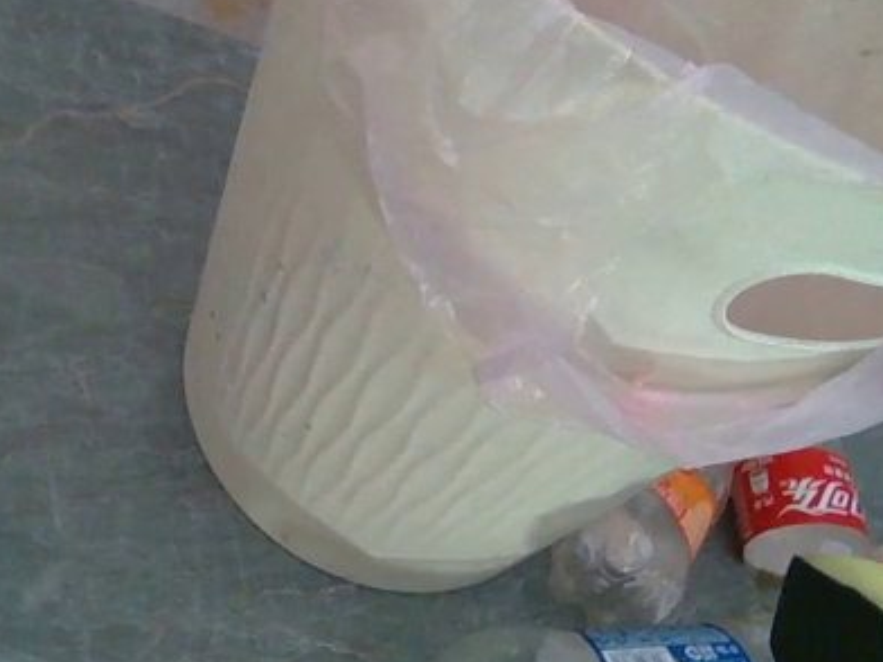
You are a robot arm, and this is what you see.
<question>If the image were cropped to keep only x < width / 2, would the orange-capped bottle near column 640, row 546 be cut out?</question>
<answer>Yes.</answer>
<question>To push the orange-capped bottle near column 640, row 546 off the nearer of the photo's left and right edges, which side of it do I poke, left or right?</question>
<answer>Left.</answer>
